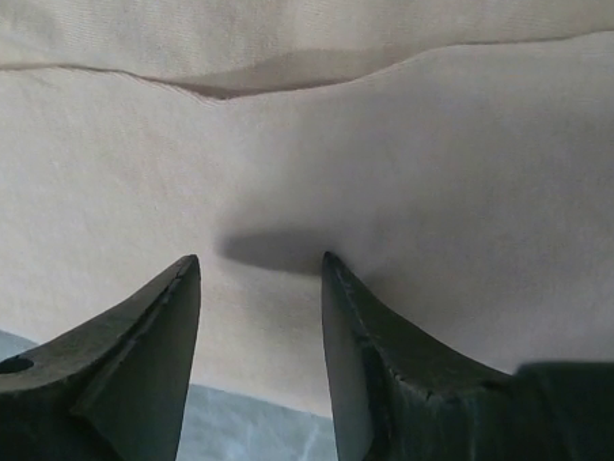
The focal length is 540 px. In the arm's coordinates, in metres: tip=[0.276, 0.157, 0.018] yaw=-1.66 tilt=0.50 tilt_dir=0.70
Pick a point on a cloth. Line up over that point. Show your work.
Cloth: pixel (501, 177)
Going straight down, the gripper lands at: (270, 252)
Error right in the picture ≈ 0.056 m
Error up in the picture ≈ 0.034 m
Picture right, in the arm's axes = (cos(yaw), sin(yaw)) = (cos(-1.66), sin(-1.66)) = (-0.089, -0.996)
Picture up, in the arm's axes = (-sin(yaw), cos(yaw)) = (0.996, -0.089)
Move = error right · picture right + error up · picture up = 0.056 · (-0.089, -0.996) + 0.034 · (0.996, -0.089) = (0.029, -0.059) m
New position = tip + move = (0.276, 0.157) + (0.029, -0.059) = (0.305, 0.098) m
Distance to move = √(0.029² + (-0.059)²) = 0.066 m
Lined up before the move (within 0.02 m)? 0.066 ≥ 0.02, so no
